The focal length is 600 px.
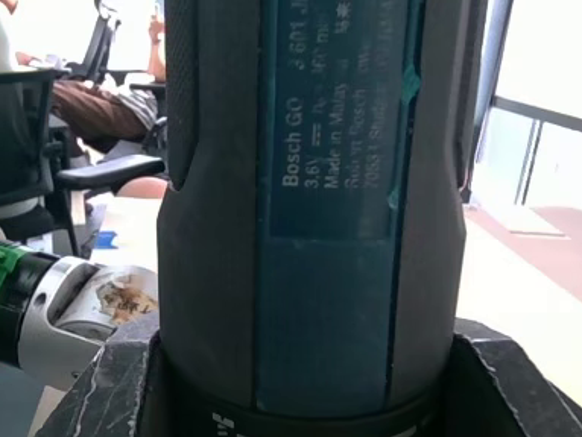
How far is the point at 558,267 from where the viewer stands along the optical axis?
21.63 inches

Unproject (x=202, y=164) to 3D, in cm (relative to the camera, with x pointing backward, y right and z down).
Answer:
(-6.5, -0.9, -0.6)

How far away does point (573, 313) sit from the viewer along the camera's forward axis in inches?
18.15

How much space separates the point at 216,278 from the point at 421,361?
26 mm

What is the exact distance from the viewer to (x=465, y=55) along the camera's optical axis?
65 mm

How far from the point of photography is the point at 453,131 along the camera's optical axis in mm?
66

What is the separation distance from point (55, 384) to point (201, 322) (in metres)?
0.231

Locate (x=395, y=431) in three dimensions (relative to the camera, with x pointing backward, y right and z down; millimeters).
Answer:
(-72, 13, 26)

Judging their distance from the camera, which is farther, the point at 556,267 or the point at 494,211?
the point at 494,211

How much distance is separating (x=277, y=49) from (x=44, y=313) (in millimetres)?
221

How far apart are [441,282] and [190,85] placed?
1.40 inches

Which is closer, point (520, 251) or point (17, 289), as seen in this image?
point (17, 289)

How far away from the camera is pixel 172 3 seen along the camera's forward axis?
0.065 m

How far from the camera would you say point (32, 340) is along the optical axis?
0.251m

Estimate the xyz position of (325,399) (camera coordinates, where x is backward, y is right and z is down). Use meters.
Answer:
(-0.067, 0.004, 0.021)

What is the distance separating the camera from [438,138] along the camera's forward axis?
64mm

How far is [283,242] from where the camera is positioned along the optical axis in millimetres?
63

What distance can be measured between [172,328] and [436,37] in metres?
0.044

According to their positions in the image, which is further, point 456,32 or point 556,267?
point 556,267

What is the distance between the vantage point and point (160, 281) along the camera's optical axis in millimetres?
74

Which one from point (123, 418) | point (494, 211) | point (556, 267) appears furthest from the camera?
point (494, 211)

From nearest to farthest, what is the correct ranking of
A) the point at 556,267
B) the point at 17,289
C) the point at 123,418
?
the point at 123,418 < the point at 17,289 < the point at 556,267
